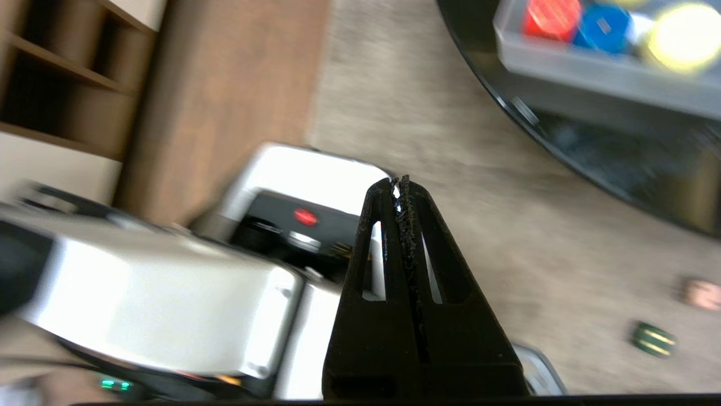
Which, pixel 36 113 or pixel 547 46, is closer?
pixel 547 46

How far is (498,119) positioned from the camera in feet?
2.682

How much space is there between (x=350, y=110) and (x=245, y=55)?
14.37 inches

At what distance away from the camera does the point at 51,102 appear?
946mm

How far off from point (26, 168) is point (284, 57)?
63.4 cm

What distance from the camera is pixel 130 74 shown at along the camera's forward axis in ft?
3.139

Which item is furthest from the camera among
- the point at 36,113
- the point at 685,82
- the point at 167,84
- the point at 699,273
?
the point at 167,84

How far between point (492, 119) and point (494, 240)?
267 millimetres

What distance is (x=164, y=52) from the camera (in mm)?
1114

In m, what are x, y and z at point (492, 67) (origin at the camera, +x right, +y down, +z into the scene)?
(0.151, -0.157, 0.432)

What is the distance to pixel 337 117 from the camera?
3.042ft

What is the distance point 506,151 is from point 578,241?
0.767ft

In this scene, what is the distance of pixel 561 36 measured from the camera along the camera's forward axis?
0.368 meters

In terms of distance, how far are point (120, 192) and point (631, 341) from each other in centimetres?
135.9

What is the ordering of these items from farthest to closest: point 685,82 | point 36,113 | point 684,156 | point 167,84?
1. point 167,84
2. point 36,113
3. point 684,156
4. point 685,82

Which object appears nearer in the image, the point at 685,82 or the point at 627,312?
the point at 685,82

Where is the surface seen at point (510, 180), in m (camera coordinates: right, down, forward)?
(0.318, -0.046, 0.796)

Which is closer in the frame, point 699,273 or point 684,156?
point 684,156

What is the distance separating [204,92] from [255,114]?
0.620ft

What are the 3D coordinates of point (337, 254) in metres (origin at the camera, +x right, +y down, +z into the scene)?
(-0.044, 0.093, 0.649)

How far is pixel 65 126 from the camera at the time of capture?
97.1 cm

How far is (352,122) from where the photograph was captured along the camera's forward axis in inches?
36.00

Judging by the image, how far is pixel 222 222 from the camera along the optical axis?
2.342 feet
